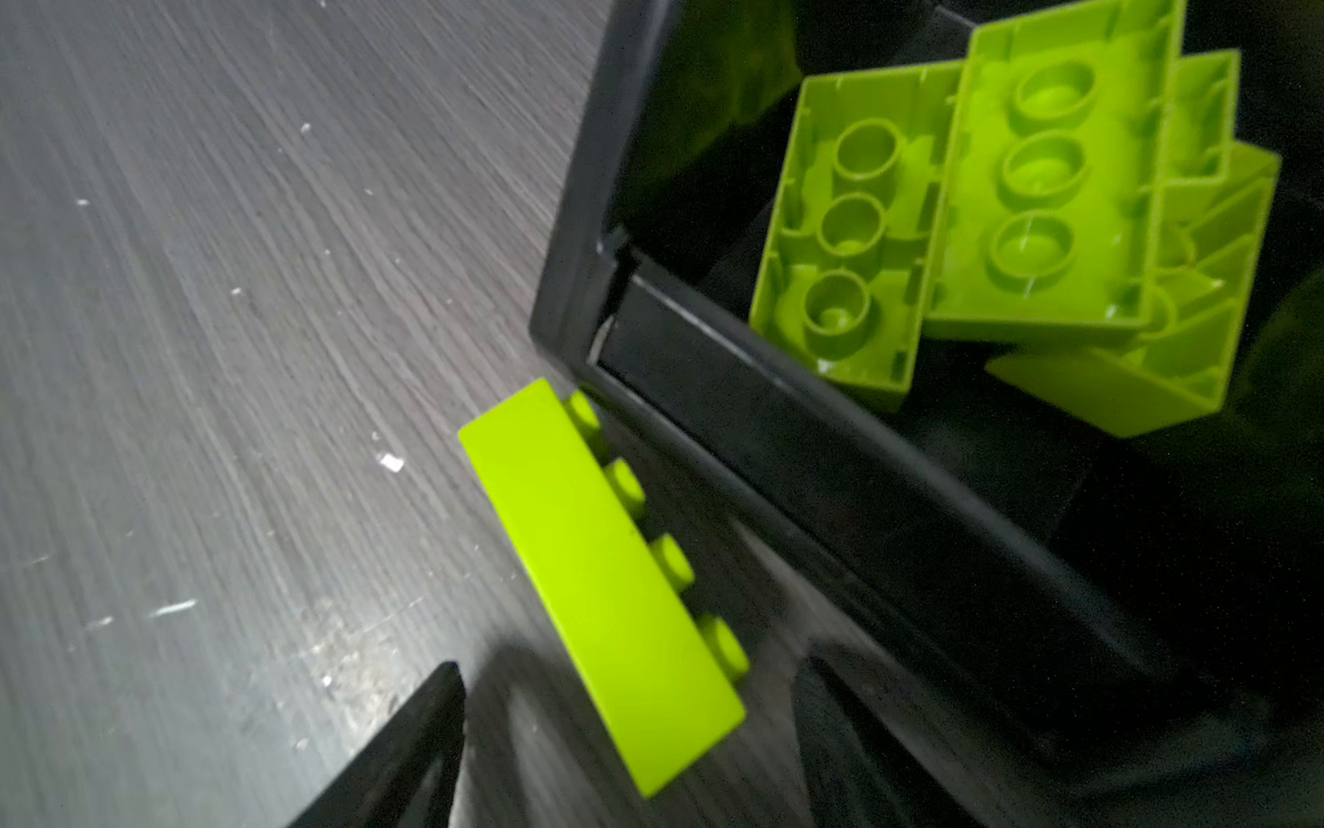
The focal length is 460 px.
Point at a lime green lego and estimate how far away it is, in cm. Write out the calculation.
Location: (655, 662)
Opposite edges: (548, 612), (678, 545)
Span in the image = √((678 − 548)² + (612 − 545)²) = 146 px
Actual span ≈ 2.4 cm
Distance from the camera = focal length × actual span / span in the image = 460 × 2.4 / 146 = 7.6 cm
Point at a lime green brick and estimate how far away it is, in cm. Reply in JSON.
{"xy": [1064, 99], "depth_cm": 9.5}
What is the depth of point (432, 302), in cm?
13.1
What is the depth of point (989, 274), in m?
0.092
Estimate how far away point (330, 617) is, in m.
0.108
